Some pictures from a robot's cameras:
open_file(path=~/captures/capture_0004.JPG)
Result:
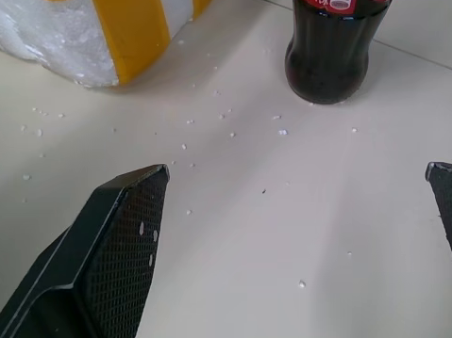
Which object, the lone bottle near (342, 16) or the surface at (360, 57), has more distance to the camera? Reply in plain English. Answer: Of the lone bottle near (342, 16) and the surface at (360, 57), the one farther from the camera is the surface at (360, 57).
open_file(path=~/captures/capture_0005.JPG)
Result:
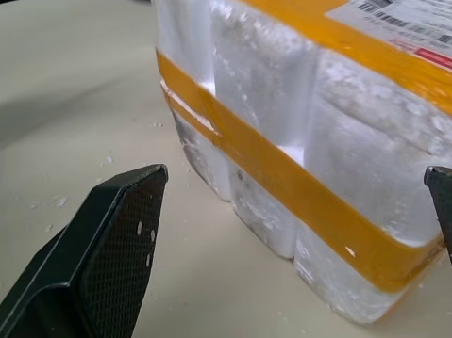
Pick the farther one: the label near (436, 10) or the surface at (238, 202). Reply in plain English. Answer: Between the surface at (238, 202) and the label near (436, 10), the one that lies farther from the camera is the surface at (238, 202).
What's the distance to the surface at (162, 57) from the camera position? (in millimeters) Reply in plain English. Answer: Seen from the camera, the surface at (162, 57) lies at a depth of 284mm.
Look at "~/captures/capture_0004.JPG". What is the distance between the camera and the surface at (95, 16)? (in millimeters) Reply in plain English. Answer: The estimated depth of the surface at (95, 16) from the camera is 212mm.
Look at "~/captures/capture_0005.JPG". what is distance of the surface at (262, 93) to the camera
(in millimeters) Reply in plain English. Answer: The depth of the surface at (262, 93) is 196mm.
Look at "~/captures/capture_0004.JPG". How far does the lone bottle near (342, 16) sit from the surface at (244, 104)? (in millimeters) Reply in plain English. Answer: From the surface at (244, 104) to the lone bottle near (342, 16) it is 98mm.
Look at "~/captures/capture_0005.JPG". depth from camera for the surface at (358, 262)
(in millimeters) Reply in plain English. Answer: The surface at (358, 262) lies at roughly 206mm from the camera.
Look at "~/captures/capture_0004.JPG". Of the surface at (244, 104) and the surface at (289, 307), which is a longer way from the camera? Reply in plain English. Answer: Ranking the surface at (244, 104) and the surface at (289, 307) by depth, the farther comes out as the surface at (244, 104).
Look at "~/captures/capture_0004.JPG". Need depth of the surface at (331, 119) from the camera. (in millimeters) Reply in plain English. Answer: The surface at (331, 119) appears at a camera distance of 264mm.
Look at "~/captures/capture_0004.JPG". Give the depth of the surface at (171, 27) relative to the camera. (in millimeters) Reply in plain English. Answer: In camera coordinates, the surface at (171, 27) has a depth of 289mm.
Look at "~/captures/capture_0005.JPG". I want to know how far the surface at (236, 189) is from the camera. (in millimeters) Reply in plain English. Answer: The surface at (236, 189) sits 308mm from the camera.
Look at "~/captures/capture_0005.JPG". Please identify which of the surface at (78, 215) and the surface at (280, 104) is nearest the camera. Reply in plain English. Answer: Between the surface at (78, 215) and the surface at (280, 104), the one that comes first in depth is the surface at (78, 215).
